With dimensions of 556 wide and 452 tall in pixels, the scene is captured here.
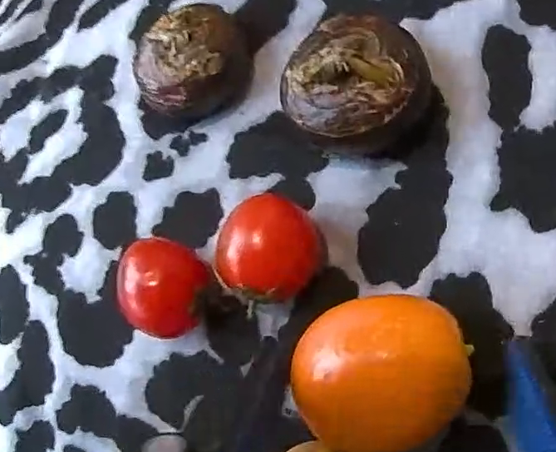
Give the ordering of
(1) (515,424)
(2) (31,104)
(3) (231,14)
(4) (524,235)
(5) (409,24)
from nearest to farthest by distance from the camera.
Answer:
(1) (515,424) < (4) (524,235) < (5) (409,24) < (3) (231,14) < (2) (31,104)

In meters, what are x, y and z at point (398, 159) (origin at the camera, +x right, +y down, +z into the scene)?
(0.033, -0.018, 0.138)

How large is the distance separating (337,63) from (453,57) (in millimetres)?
38

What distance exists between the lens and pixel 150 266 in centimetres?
13.8

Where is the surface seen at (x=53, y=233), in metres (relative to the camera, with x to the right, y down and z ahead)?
(-0.089, 0.003, 0.188)

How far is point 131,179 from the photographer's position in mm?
175

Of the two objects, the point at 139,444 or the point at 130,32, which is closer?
the point at 139,444

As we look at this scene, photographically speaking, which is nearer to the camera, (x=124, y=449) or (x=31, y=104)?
(x=124, y=449)

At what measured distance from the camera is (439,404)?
0.099 metres

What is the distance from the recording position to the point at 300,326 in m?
0.140

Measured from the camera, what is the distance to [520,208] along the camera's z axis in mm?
121

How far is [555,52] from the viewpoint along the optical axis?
12.3 centimetres

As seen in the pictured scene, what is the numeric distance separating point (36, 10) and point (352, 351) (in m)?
0.221

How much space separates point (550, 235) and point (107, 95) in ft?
0.538

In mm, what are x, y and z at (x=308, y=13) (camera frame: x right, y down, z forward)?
(8, -70, 160)

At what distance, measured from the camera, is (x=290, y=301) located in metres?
0.143

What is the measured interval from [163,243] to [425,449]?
0.295 ft

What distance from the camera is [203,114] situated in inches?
6.50

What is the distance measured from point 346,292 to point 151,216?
72 mm

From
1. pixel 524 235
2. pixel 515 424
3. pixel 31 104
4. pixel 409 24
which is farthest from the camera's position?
pixel 31 104

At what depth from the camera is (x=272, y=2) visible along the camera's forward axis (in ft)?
0.546

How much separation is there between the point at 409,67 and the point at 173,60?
0.076m
